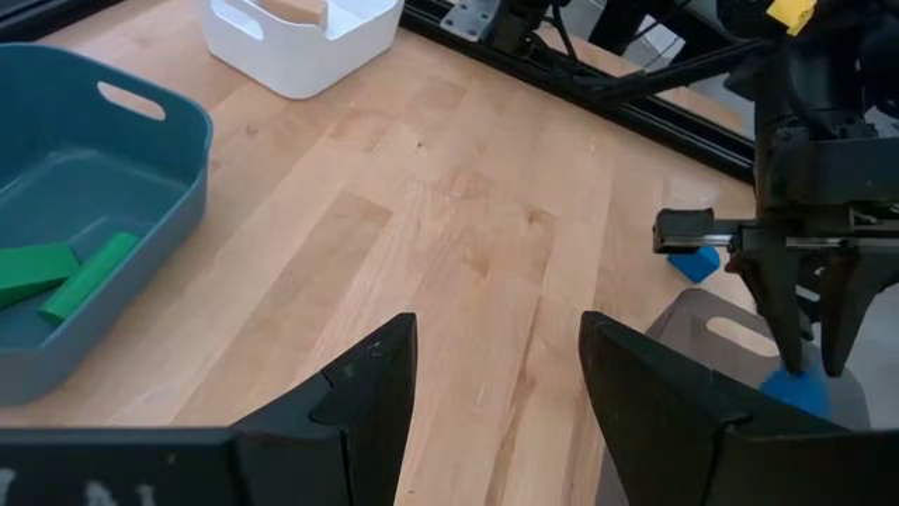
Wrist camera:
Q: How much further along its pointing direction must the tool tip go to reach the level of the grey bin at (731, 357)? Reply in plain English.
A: In the gripper's forward direction, the gap from the tips to the grey bin at (731, 357) measures 20.1 centimetres.
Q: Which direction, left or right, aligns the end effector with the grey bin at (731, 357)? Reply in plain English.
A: In the photo, the grey bin at (731, 357) is found to the right of the gripper.
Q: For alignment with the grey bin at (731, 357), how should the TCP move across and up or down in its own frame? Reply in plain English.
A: To line the gripper up with the grey bin at (731, 357) in its own frame, it should move 20.0 centimetres to the right and 13.3 centimetres down.
